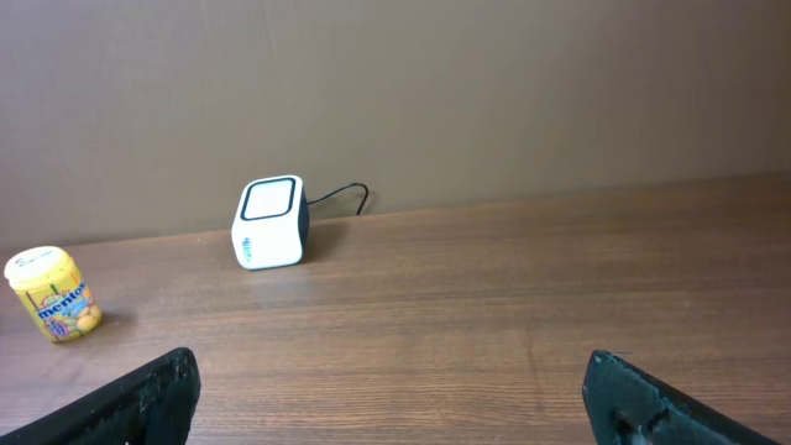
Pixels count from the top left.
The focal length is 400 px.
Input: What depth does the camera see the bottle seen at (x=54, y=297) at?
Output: 42.7 centimetres.
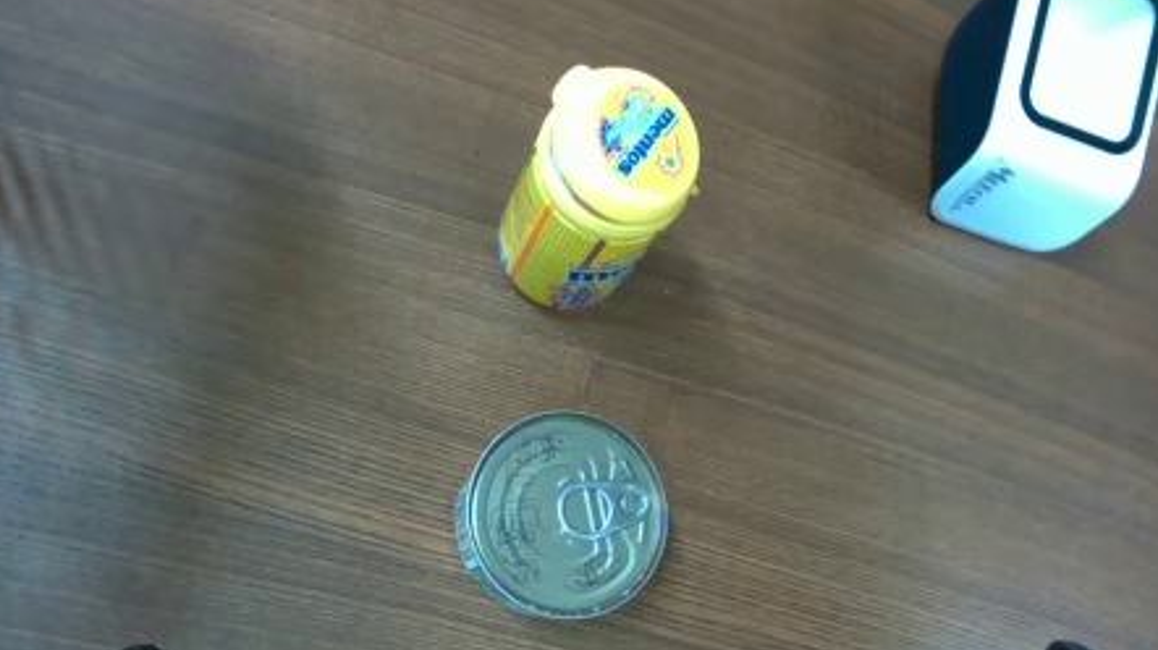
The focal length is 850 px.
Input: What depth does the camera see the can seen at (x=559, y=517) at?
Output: 30.6 centimetres.
